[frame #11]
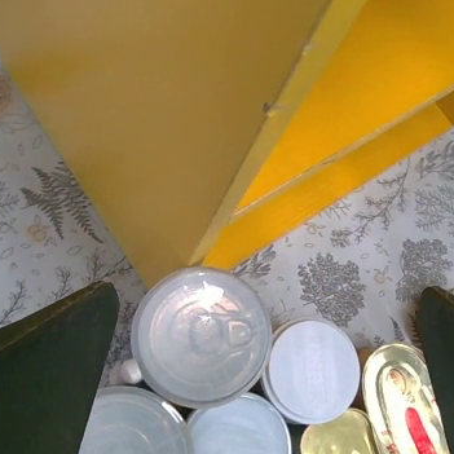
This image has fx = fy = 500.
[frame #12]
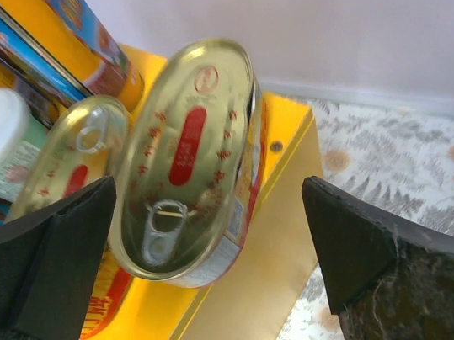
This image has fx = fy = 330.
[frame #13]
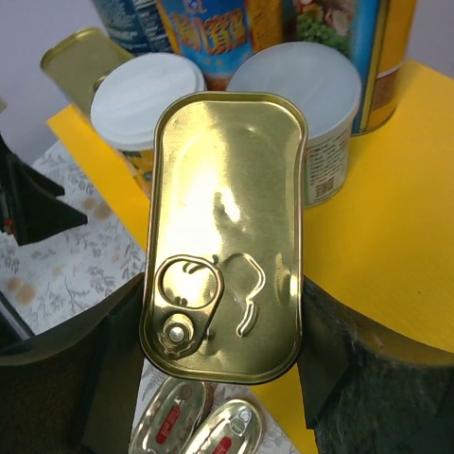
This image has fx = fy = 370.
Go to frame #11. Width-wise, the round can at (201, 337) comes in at 6.4 centimetres.
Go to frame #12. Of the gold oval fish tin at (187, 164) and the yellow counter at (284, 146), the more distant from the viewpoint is the yellow counter.
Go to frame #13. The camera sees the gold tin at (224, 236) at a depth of 12.7 centimetres.
